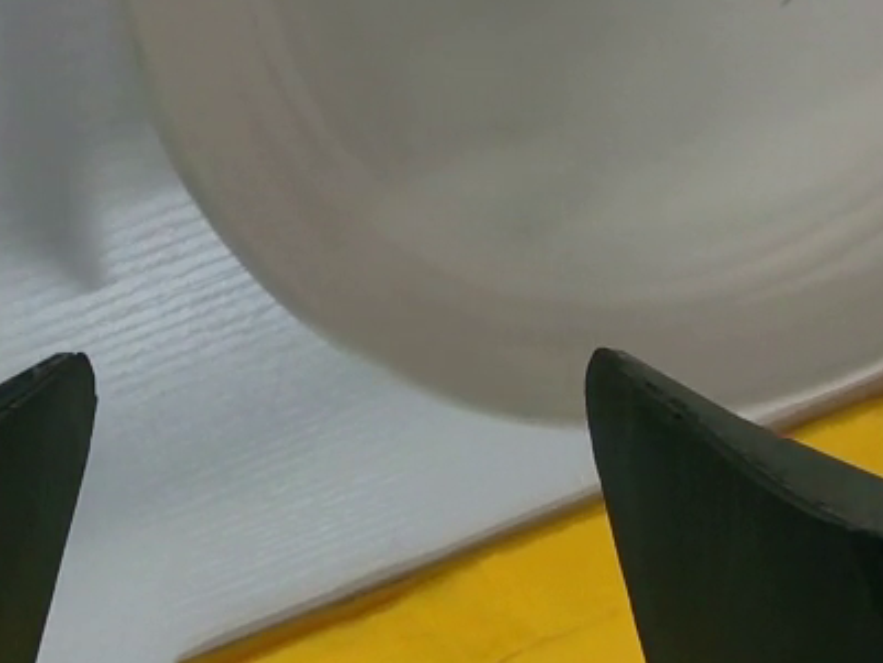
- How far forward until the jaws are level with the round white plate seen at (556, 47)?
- 4.8 cm.
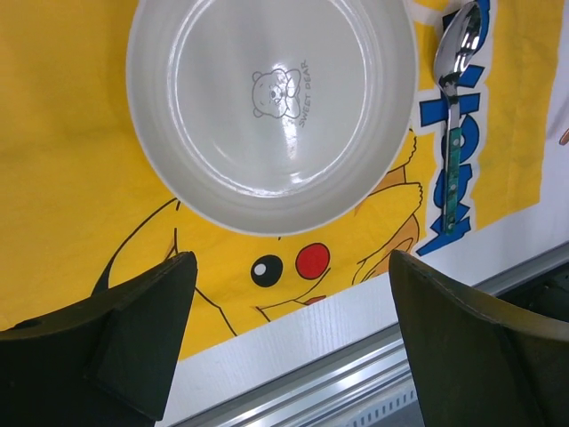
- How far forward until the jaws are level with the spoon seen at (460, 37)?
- 18.9 cm.
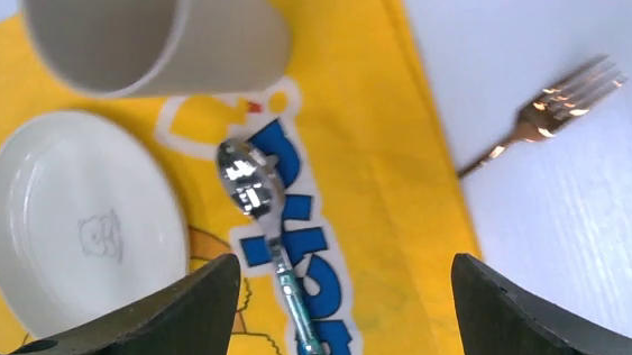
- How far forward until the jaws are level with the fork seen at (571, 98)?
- 12.4 cm.
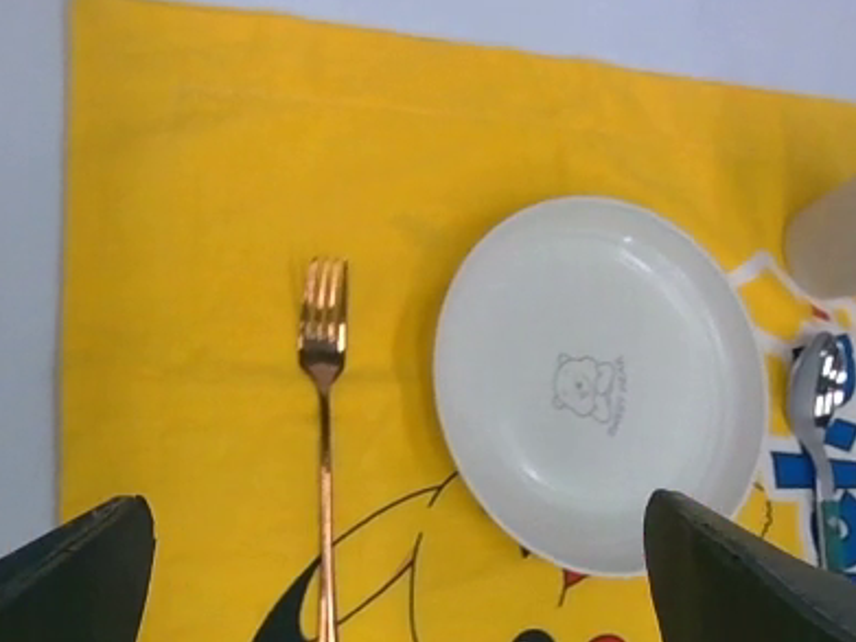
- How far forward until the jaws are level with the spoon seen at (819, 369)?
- 25.2 cm.
